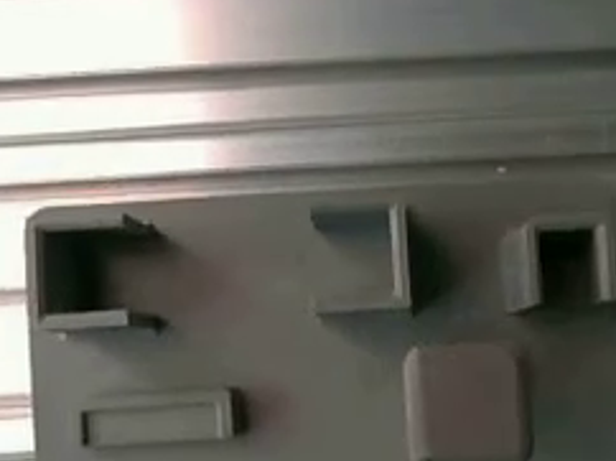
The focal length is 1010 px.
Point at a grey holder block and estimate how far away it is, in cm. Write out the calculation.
Location: (556, 258)
Edge pixels: (502, 264), (614, 264)
Apparent span = 614 - 502 = 112 px
True span: about 4.0 cm
Depth = focal length * true span / apparent span = 1010 * 4.0 / 112 = 36.1 cm
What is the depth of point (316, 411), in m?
0.370
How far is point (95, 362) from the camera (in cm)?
37.0
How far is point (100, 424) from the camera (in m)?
0.361
